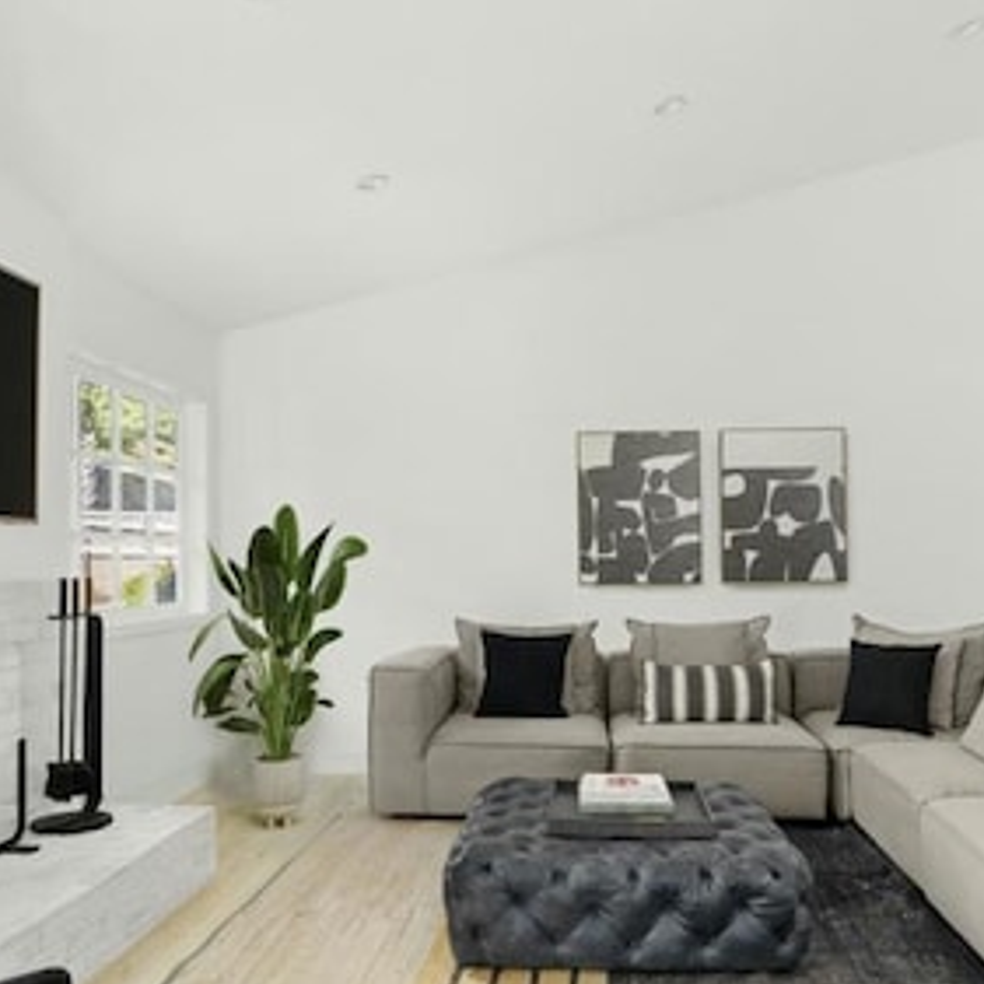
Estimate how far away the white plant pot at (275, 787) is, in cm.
431.2
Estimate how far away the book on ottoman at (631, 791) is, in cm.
298.0
